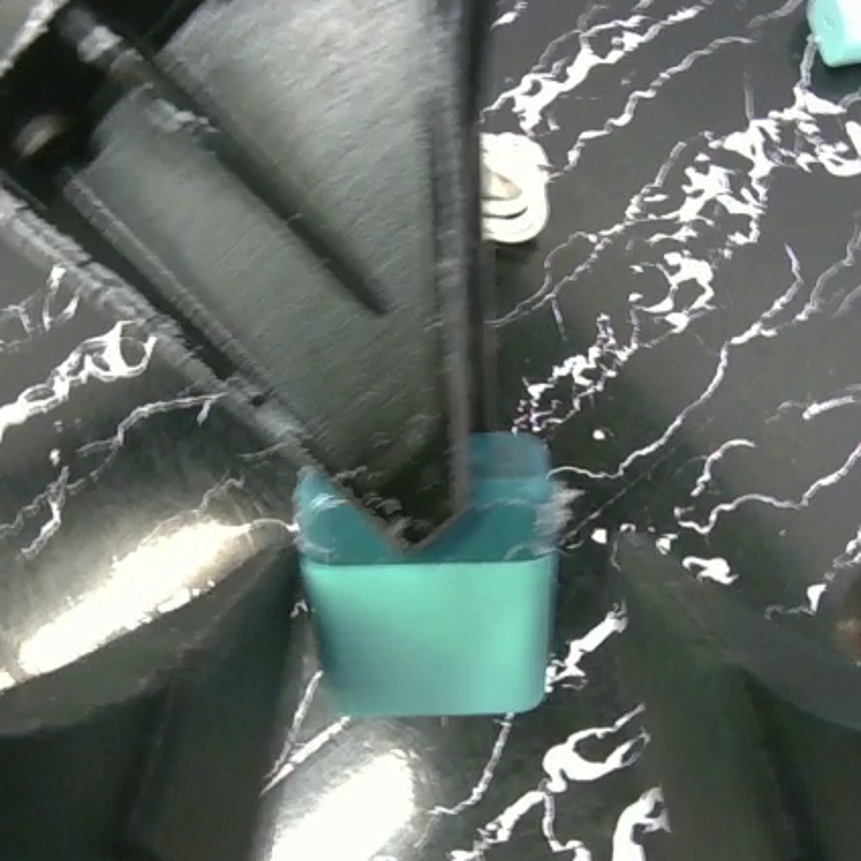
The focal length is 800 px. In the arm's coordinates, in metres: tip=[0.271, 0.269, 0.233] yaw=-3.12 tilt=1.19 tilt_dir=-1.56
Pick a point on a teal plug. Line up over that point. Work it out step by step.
Teal plug: pixel (439, 628)
Going straight down, the gripper lands at: (457, 552)
Gap right in the picture ~ -0.002 m
Gap up in the picture ~ -0.016 m
Picture right, in the arm's axes = (cos(yaw), sin(yaw)) = (cos(-3.12), sin(-3.12)) = (-1.000, -0.022)
Picture up, in the arm's axes = (-sin(yaw), cos(yaw)) = (0.022, -1.000)
Move = gap right * picture right + gap up * picture up = -0.002 * (-1.000, -0.022) + (-0.016) * (0.022, -1.000) = (0.002, 0.016) m
New position = tip + move = (0.271, 0.269) + (0.002, 0.016) = (0.273, 0.285) m
Distance to move = sqrt(0.002**2 + 0.016**2) = 0.016 m
Already lined up (within 0.02 m)? 0.016 < 0.02, so yes
